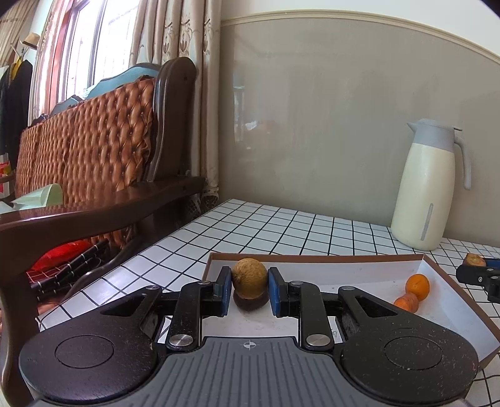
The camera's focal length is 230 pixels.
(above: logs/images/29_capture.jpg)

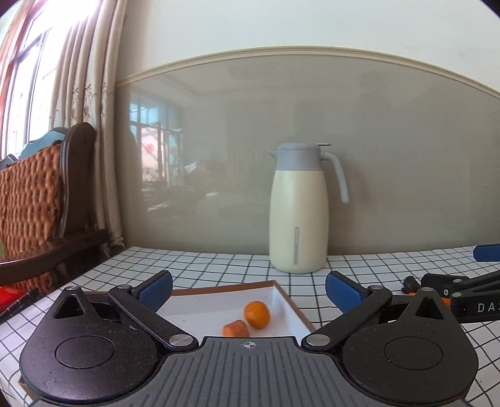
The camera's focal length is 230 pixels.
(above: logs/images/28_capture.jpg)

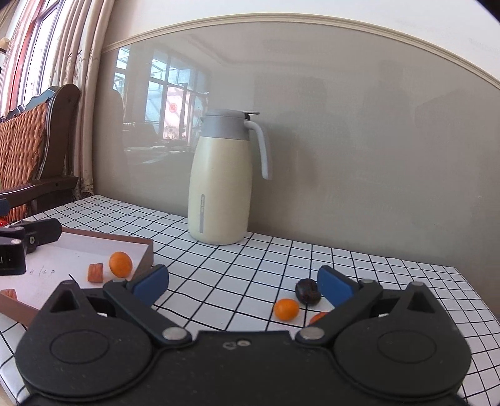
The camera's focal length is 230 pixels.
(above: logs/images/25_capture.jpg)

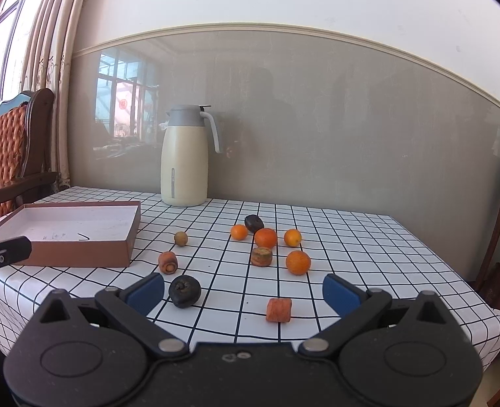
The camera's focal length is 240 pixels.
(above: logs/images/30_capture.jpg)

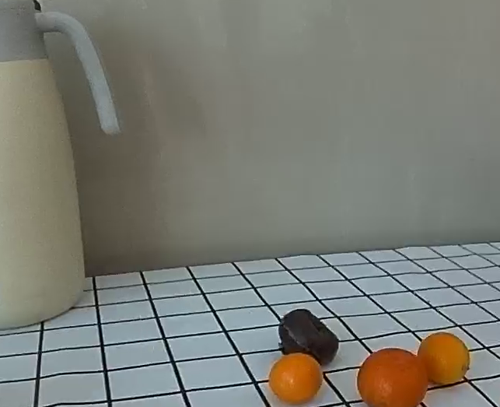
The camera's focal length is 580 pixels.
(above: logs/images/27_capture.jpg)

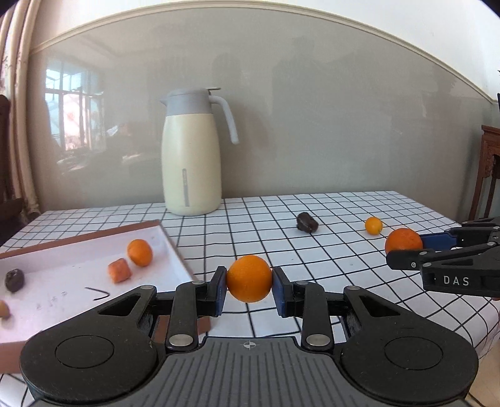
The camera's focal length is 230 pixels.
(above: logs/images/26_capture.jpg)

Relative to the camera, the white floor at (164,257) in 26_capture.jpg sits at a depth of 33.1 cm.
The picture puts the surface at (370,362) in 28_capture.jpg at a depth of 4.7 cm.
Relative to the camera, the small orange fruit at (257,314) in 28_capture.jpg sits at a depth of 29.7 cm.
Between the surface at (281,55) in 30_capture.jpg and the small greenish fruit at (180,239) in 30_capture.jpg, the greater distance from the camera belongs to the surface at (281,55) in 30_capture.jpg.
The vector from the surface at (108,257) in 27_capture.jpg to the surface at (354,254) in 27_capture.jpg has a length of 26.1 cm.
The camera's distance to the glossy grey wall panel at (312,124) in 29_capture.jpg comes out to 54.9 cm.
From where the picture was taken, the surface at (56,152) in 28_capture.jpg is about 50.7 cm away.
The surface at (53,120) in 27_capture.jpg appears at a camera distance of 45.1 cm.
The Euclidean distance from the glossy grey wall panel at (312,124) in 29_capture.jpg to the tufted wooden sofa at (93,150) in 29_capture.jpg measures 63.9 cm.
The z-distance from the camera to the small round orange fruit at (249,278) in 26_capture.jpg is 13.5 cm.
